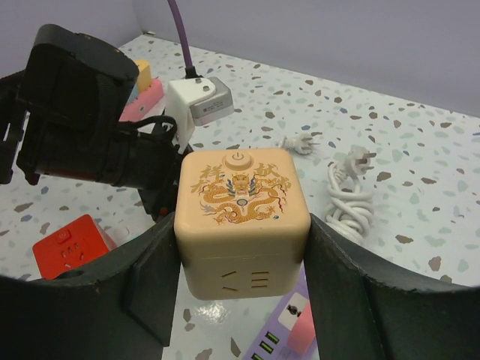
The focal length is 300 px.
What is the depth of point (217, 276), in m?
0.133
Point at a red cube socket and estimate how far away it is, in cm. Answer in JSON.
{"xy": [80, 241], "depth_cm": 28.3}
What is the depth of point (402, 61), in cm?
51.4
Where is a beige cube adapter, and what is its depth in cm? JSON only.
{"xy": [242, 217], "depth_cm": 11.8}
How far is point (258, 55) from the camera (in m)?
0.672
